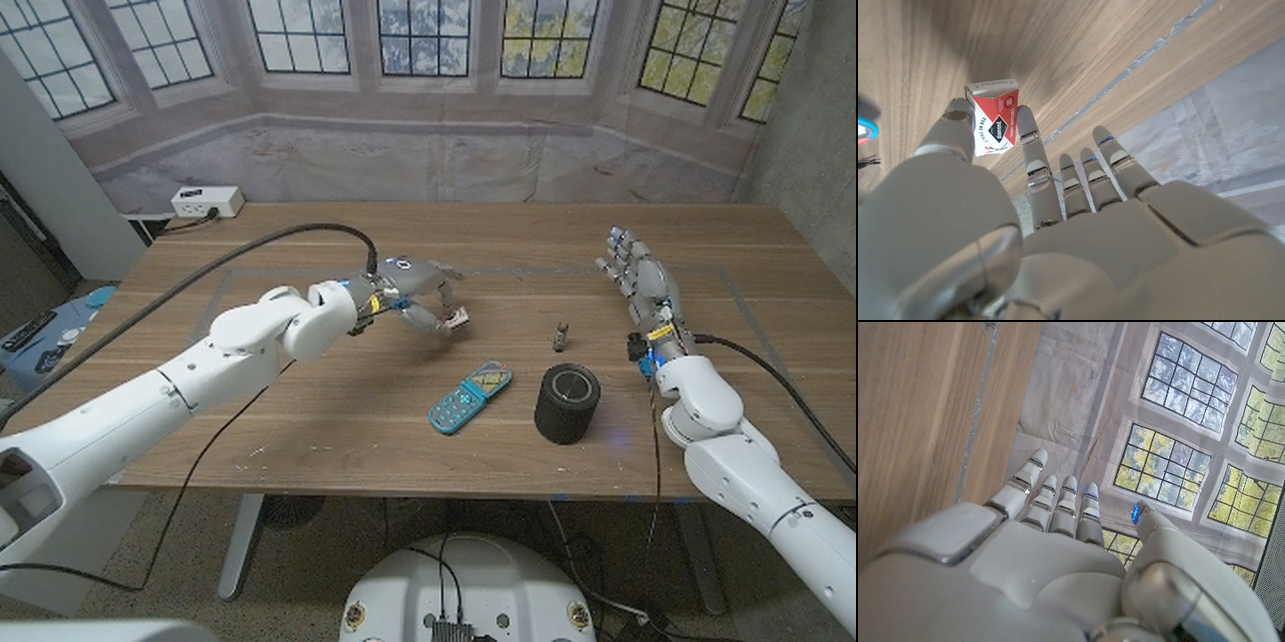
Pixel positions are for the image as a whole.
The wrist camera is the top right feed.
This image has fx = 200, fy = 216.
1. What's the depth of pixel (x=1101, y=25) in this frame?
18.2cm.
2. For this image, is the camera closer to pixel (x=1217, y=103) or not, when compared with pixel (x=930, y=72)? Reply YES or NO.
NO.
3. Which is the more faraway one, pixel (x=1258, y=172) or pixel (x=1197, y=167)?
Pixel (x=1197, y=167).
4. Find the real distance, not the image one, between pixel (x=1217, y=103) and pixel (x=1137, y=129).
16.6cm.
5. does pixel (x=1137, y=129) sit closer to the lens than pixel (x=1225, y=86) does
Reply YES or NO.
NO.
6. Please compute the straight-line distance between pixel (x=1101, y=25) and pixel (x=930, y=72).
14.9cm.
7. If you stretched a string from pixel (x=1258, y=172) straight to pixel (x=1197, y=167), how long would it be?
9.1cm.
